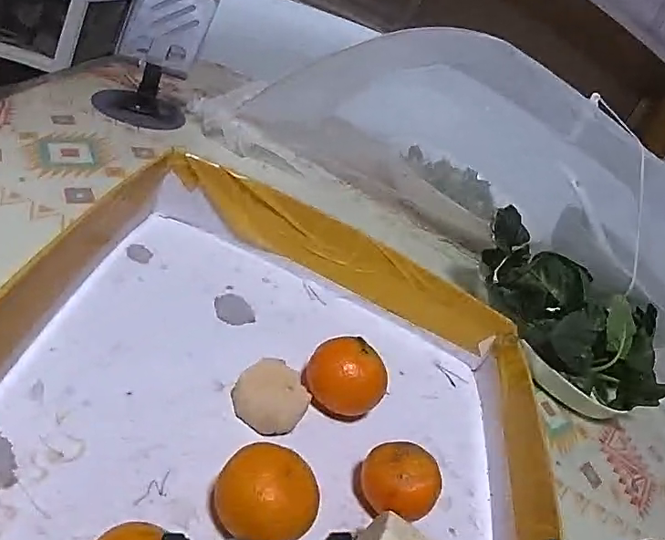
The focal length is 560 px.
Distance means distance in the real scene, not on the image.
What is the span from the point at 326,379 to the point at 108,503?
4.33 inches

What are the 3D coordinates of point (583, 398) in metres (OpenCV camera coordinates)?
(0.183, 0.082, 0.369)

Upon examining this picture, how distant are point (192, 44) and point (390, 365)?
0.962ft

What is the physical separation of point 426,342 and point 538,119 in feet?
1.103

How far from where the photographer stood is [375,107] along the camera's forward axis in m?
0.501

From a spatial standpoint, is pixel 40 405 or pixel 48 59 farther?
pixel 48 59

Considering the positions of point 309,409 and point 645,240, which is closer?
point 309,409

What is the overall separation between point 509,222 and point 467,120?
0.556 feet

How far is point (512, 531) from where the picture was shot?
8.97 inches

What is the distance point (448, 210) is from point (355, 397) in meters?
0.306

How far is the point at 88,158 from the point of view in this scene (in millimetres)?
344

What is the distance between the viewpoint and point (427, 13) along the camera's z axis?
142.6 centimetres

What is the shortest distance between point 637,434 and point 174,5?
0.521 meters

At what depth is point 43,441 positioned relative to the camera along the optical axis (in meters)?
0.167

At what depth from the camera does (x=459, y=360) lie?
0.344 metres

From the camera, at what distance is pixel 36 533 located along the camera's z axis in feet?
0.457

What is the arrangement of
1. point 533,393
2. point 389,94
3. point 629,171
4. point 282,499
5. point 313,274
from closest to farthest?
point 282,499 < point 533,393 < point 313,274 < point 389,94 < point 629,171

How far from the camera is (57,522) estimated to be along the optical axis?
146 millimetres

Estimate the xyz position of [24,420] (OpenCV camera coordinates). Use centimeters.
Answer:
(-10.8, 4.9, 17.0)

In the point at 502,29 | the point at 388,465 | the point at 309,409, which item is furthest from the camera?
the point at 502,29

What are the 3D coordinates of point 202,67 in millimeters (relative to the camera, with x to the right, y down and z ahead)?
(-145, -249, 632)

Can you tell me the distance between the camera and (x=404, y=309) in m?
0.336

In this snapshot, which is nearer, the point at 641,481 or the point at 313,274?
the point at 313,274
